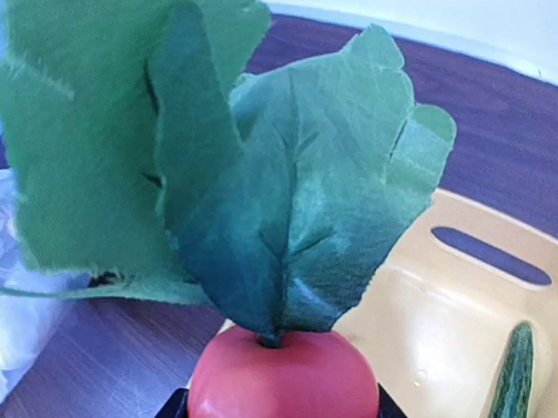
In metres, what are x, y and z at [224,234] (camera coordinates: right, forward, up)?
(-0.010, 0.066, -0.005)

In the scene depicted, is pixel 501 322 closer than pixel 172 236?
No

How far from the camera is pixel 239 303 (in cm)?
7.1

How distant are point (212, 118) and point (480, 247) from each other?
0.650ft

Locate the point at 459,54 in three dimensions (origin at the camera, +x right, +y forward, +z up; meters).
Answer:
(0.184, 0.330, 0.155)

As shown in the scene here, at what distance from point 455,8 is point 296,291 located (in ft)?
1.215

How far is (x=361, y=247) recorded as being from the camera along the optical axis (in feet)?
0.229

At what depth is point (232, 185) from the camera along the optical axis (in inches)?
2.54

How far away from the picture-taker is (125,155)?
0.058 meters

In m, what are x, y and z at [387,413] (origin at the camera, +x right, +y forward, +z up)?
(0.023, 0.071, -0.044)

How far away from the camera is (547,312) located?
7.79 inches

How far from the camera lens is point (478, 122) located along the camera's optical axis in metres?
0.301

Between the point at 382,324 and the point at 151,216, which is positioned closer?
the point at 151,216

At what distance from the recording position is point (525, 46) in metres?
0.300

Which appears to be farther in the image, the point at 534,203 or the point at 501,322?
the point at 534,203

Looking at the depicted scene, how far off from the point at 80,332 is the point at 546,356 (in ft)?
1.429

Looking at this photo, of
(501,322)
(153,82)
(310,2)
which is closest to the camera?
(153,82)

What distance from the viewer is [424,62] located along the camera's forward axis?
1.112ft

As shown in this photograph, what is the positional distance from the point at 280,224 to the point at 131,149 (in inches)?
1.15

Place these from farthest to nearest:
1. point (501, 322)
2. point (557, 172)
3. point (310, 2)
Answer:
point (310, 2), point (557, 172), point (501, 322)

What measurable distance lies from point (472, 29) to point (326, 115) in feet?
1.193

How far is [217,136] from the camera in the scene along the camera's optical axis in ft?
0.201

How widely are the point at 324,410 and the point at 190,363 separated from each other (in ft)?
0.909
